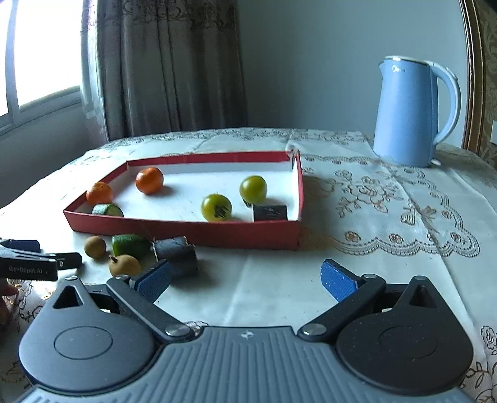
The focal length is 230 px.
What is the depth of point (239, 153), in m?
0.374
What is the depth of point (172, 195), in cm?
33.3
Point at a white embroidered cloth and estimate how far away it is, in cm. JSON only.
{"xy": [387, 220], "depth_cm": 24.8}
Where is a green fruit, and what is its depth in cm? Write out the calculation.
Location: (216, 206)
Opposite edges: (201, 207), (231, 207)
Span in pixels = 231 - 201 = 30 px
Physical span ≈ 3.4 cm
Depth = focal length · physical span / span in pixels = 230 · 3.4 / 30 = 26.1 cm
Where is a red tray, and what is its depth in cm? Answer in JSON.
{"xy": [170, 213], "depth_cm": 29.2}
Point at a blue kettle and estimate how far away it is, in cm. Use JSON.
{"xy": [408, 136], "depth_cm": 37.5}
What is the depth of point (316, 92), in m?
1.065
